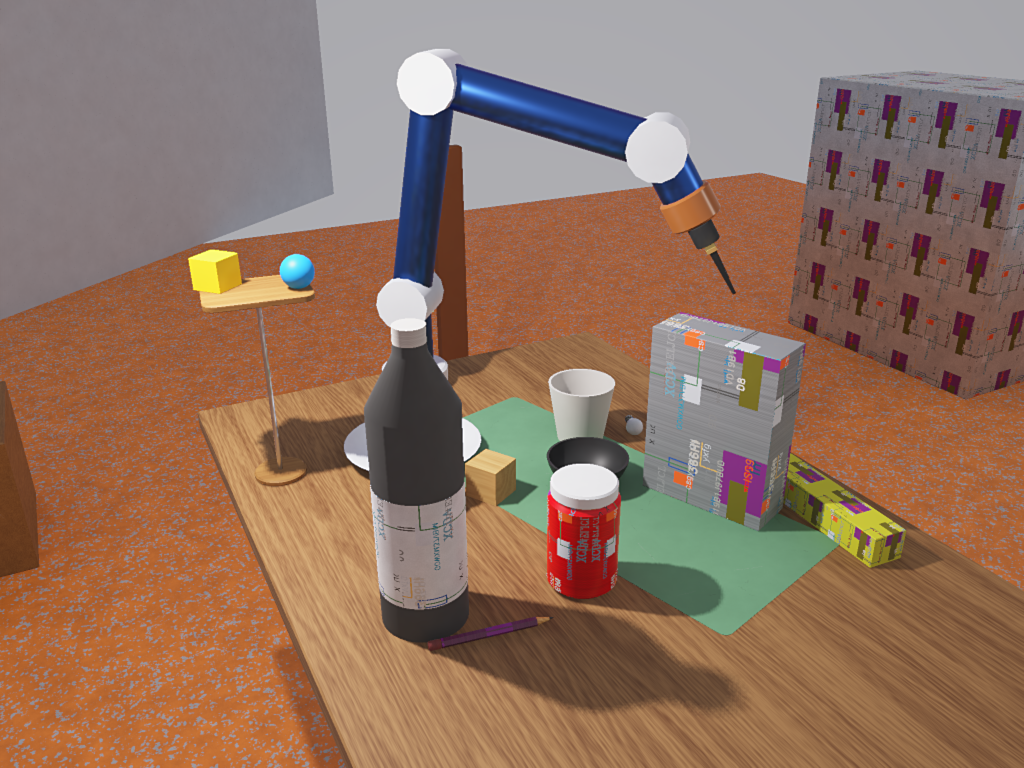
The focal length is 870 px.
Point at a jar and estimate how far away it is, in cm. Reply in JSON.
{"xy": [583, 531], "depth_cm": 85.8}
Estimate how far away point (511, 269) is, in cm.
465.8
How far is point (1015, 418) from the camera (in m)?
3.03
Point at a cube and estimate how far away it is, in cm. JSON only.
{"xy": [490, 477], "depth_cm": 104.8}
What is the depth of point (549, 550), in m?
0.90
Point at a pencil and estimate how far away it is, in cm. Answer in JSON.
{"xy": [485, 633], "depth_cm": 84.3}
